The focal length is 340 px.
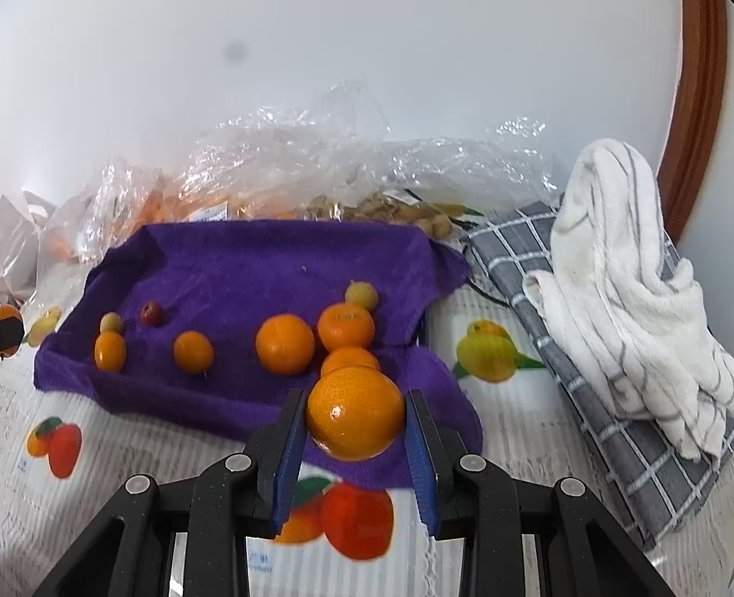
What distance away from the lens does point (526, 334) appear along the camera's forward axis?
0.268m

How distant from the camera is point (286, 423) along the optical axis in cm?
9.1

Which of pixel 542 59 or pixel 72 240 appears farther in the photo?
pixel 72 240

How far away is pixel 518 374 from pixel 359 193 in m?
0.223

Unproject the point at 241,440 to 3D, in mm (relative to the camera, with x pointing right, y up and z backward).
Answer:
(-82, -92, -197)

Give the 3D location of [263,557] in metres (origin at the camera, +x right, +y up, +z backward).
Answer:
(-0.058, -0.147, -0.145)

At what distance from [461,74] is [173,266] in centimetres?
39.9

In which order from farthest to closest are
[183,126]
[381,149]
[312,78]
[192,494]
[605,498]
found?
[183,126], [312,78], [381,149], [605,498], [192,494]

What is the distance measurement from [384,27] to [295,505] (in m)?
0.452

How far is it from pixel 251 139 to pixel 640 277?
401 mm

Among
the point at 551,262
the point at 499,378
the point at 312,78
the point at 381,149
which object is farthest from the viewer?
the point at 312,78

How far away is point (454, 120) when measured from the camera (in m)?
0.362

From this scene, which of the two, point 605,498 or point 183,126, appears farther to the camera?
point 183,126

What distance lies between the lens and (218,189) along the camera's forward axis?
0.353 meters

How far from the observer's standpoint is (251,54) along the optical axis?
0.316 meters

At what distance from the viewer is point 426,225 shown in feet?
1.163

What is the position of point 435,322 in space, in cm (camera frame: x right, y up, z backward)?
(5.7, -1.9, -27.9)

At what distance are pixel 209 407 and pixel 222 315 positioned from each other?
0.114m

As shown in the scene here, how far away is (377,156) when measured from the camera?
12.22 inches

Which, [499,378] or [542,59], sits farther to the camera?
[542,59]

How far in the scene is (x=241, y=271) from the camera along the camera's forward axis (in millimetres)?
324

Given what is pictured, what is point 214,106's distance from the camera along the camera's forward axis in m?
0.359

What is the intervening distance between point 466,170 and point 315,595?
0.344 metres
